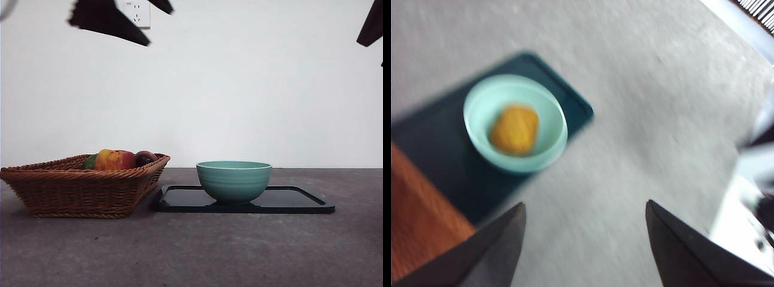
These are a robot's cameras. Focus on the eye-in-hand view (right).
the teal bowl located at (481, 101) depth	35 centimetres.
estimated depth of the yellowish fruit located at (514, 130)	35 centimetres.
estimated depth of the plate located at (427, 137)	34 centimetres.
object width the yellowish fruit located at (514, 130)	6 centimetres.
